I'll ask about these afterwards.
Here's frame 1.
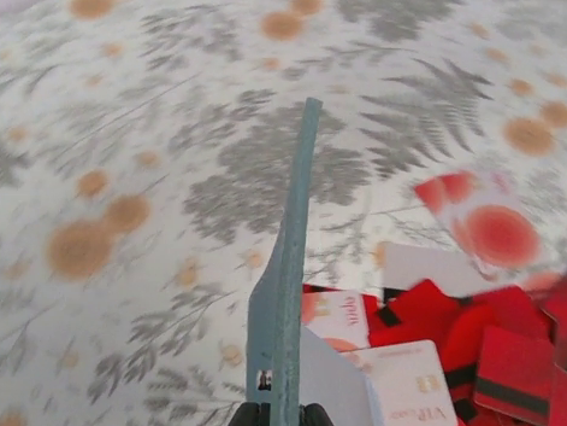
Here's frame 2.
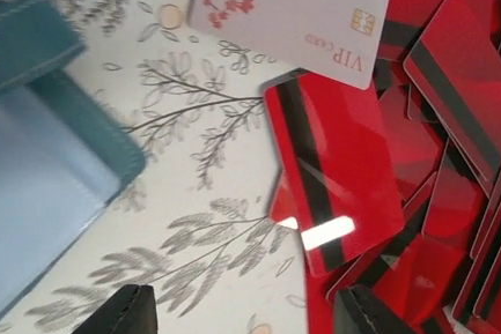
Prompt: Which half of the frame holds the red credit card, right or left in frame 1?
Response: Right

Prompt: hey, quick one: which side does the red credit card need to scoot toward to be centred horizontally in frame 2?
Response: Left

